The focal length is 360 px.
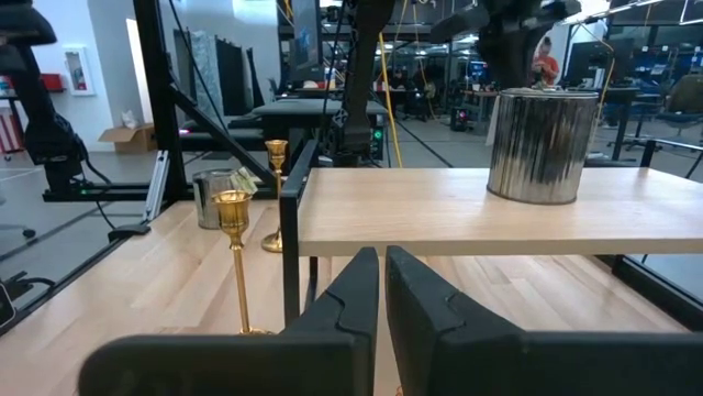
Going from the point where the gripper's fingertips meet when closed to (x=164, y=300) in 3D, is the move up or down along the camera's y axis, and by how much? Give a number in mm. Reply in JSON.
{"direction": "down", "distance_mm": 100}

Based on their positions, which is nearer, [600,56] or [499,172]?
[499,172]

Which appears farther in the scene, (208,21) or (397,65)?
(397,65)

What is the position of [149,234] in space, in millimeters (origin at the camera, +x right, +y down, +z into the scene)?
(-333, 59, 592)

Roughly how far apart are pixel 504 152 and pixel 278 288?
300mm

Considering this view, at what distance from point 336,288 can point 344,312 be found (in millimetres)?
11

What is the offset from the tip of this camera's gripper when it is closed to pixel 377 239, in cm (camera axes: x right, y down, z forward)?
(0.8, 0.8, 12.7)

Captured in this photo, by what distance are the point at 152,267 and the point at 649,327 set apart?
60.5 centimetres

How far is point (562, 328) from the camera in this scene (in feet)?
1.233

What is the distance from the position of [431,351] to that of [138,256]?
56.3 cm

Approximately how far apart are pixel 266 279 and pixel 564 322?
0.350m

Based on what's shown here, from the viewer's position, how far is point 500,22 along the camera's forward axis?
367 millimetres

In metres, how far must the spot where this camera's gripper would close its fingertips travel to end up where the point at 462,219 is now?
0.179

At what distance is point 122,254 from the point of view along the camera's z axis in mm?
528

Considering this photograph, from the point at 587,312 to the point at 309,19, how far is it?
3.130 ft

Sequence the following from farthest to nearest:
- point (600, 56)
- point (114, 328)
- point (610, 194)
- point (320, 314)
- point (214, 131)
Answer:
point (600, 56)
point (214, 131)
point (114, 328)
point (610, 194)
point (320, 314)

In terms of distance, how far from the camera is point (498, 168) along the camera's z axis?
0.323m

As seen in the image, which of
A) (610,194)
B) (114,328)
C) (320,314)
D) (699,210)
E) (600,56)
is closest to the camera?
(320,314)

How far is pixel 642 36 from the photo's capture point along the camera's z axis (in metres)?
3.041

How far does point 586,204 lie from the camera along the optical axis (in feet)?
1.003

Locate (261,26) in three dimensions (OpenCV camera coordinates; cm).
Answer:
(-75.2, -148.4, 306.0)

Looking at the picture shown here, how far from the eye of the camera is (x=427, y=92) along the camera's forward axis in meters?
3.617

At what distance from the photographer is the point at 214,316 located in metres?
0.390

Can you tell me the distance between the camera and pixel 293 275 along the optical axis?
0.785ft

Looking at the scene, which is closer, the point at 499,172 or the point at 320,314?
the point at 320,314

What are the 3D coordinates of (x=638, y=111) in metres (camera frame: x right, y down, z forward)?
(2.566, -0.777, 3.129)

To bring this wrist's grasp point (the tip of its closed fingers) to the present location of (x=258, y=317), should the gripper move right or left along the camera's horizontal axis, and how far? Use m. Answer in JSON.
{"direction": "left", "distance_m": 0.110}
